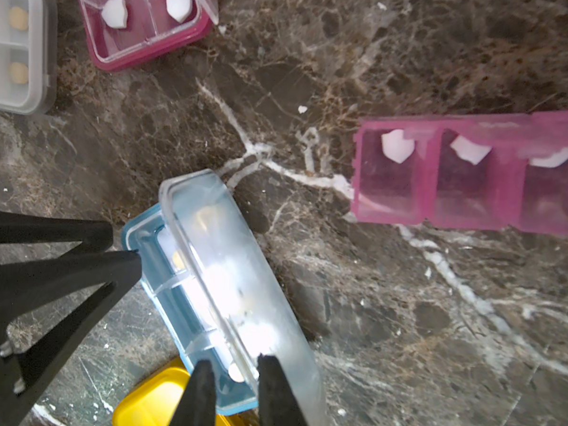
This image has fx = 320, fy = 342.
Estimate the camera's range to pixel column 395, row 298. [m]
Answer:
About 0.172 m
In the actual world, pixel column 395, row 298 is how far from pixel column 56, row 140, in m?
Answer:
About 0.212 m
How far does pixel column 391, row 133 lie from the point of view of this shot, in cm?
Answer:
About 14.8 cm
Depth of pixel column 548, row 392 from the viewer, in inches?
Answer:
About 6.8 in
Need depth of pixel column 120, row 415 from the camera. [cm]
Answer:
About 19.4 cm
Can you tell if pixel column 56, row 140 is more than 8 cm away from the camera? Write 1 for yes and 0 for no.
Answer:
1
